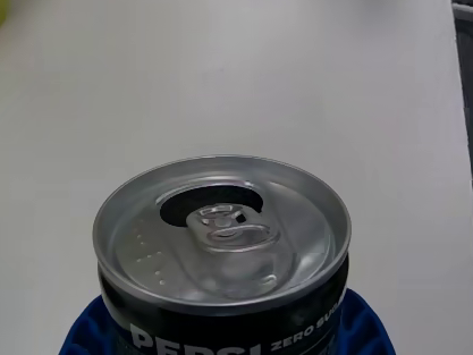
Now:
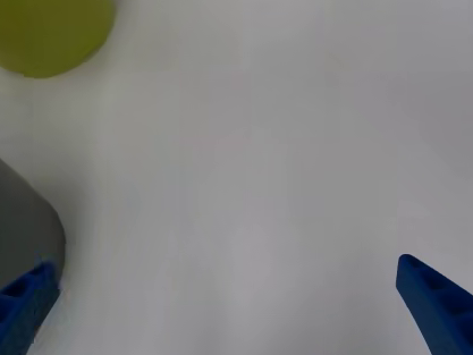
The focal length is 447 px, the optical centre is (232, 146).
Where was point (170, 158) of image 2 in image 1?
out of view
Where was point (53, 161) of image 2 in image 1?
out of view
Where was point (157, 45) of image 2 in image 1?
[42, 79]
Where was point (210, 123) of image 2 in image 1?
[71, 210]
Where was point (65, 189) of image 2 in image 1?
out of view
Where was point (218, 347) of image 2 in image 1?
out of view
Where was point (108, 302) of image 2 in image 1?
out of view
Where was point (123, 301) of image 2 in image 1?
out of view
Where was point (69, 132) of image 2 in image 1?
out of view
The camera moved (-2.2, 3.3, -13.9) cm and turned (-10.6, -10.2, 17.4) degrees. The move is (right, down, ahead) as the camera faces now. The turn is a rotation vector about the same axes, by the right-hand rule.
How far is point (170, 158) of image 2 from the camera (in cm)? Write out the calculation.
Same point in image 1: out of view, so can't triangulate
Depth by eye ≈ 44.3 cm
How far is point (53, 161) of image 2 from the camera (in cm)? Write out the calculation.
Same point in image 1: out of view, so can't triangulate
Depth by eye ≈ 45.4 cm
